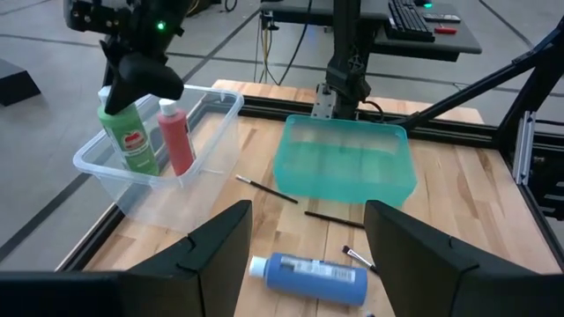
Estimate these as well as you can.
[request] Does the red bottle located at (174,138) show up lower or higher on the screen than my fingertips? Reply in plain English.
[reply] The red bottle located at (174,138) is higher in the image.
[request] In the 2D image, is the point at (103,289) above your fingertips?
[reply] No.
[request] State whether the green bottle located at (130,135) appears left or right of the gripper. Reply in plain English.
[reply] Going by the photo, left.
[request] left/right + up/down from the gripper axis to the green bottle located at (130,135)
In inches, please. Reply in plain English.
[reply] Go 9.2 inches to the left and 1.9 inches down.
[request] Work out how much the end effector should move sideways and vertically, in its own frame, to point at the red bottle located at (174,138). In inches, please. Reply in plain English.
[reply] Aligning the claw with the red bottle located at (174,138) in the tool frame takes 7.9 inches to the left and 3.0 inches down.
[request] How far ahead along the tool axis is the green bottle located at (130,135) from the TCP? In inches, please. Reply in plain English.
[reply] Still 11.9 inches.
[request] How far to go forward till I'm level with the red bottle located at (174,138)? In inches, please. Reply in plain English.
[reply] 15.0 inches along the approach axis.
